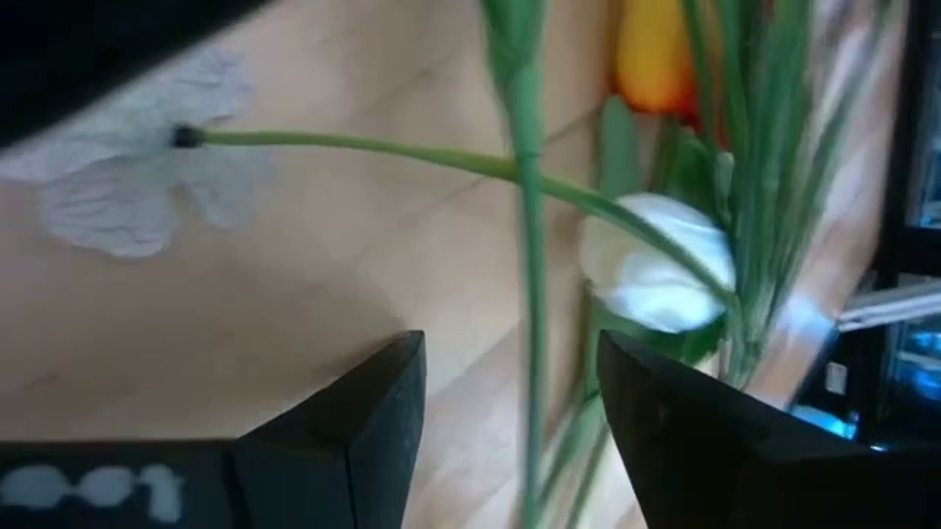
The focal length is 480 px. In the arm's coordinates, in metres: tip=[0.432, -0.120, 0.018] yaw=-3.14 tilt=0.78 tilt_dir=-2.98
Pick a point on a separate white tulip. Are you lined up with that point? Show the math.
Separate white tulip: at (652, 293)
Going straight down, the gripper lands at: (463, 331)
Offset right in the picture ≈ 0.026 m
Offset up in the picture ≈ 0.013 m
Picture right, in the arm's axes = (cos(yaw), sin(yaw)) = (cos(-3.14), sin(-3.14)) = (-1.000, -0.002)
Picture up, in the arm's axes = (-sin(yaw), cos(yaw)) = (0.002, -1.000)
Move = offset right × picture right + offset up × picture up = 0.026 × (-1.000, -0.002) + 0.013 × (0.002, -1.000) = (-0.026, -0.013) m
Goal = tip + move = (0.432, -0.120) + (-0.026, -0.013) = (0.406, -0.133) m
Distance to move = √((-0.026)² + (-0.013)²) = 0.029 m
Lined up (within 0.02 m)? 0.029 ≥ 0.02, so no
